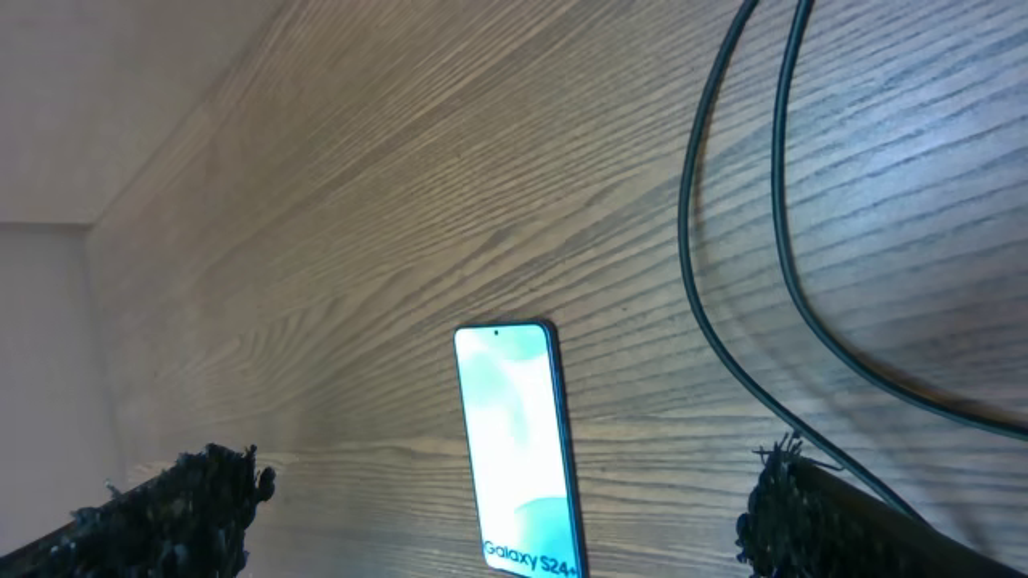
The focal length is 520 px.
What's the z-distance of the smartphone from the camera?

31.2 cm

